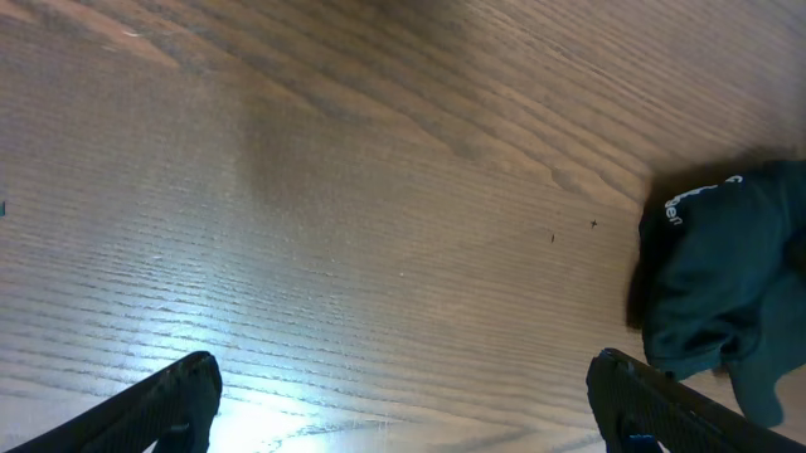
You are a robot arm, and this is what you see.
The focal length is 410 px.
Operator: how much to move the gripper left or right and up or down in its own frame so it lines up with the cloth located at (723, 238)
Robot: Right 234 millimetres / down 66 millimetres
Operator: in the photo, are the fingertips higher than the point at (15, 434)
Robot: Yes
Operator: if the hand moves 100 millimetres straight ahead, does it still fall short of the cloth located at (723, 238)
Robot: Yes
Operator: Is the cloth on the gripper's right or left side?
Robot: Right
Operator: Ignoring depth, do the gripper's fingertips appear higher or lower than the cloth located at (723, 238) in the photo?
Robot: Lower
